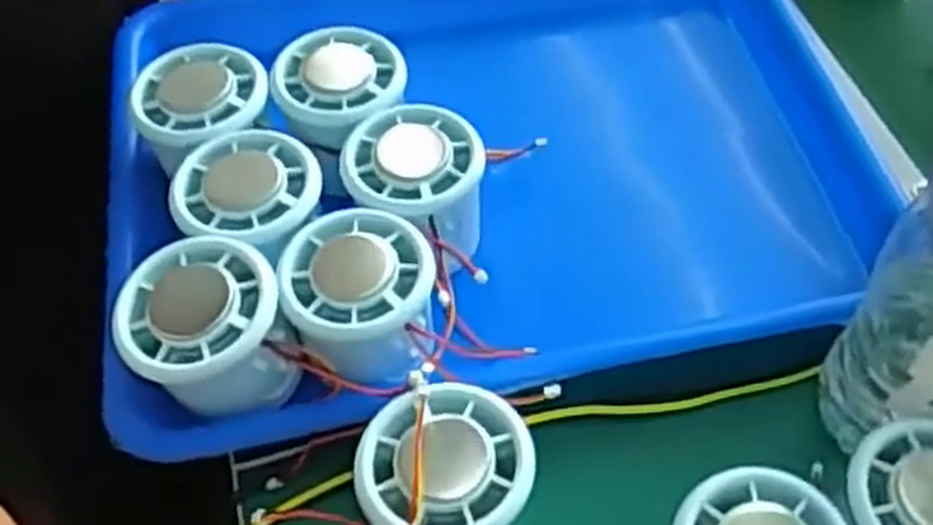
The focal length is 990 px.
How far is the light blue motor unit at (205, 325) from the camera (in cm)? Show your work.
Endpoints: (111, 328), (288, 329)
True size ≈ 6.5 cm
Size in pixels = √((288 − 111)² + (329 − 328)²) = 177 px
Depth = focal length × true size / size in pixels = 990 × 6.5 / 177 = 36.4 cm
